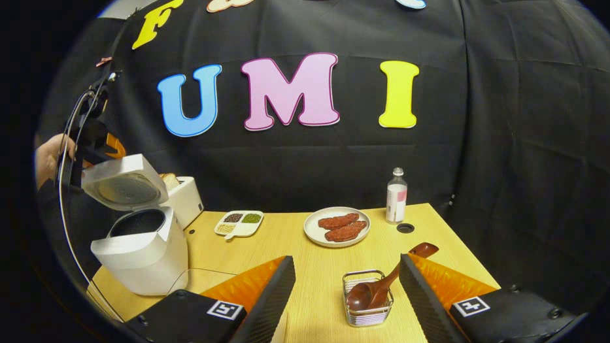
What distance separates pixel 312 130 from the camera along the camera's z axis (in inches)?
30.00

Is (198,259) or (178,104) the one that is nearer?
(198,259)

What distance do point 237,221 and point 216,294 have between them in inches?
25.63

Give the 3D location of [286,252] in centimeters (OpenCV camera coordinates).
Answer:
(-5.7, 24.6, 52.7)

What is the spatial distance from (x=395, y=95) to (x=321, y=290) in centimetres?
77.4

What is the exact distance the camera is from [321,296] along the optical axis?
1.187ft

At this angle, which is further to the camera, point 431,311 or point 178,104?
point 178,104

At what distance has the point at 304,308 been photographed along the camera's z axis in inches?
13.07

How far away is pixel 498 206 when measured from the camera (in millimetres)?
557

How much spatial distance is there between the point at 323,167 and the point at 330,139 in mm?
126

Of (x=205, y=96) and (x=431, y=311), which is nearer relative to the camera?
(x=431, y=311)

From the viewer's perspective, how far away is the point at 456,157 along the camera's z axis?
77.9 cm

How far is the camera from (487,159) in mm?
617

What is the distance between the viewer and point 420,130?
2.449ft

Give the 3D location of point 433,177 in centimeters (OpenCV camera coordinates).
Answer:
(57.2, 3.4, 81.1)

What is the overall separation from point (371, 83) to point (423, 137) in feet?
1.095

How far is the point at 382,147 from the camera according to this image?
775 mm

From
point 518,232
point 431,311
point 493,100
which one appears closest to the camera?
point 431,311

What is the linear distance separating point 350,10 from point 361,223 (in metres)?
0.924

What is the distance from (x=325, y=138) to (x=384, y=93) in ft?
0.987

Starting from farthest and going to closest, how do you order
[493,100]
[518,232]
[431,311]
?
[493,100] > [518,232] > [431,311]

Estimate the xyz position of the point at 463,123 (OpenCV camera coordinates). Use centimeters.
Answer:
(70.2, -25.1, 72.4)

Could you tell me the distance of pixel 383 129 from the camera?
2.464ft
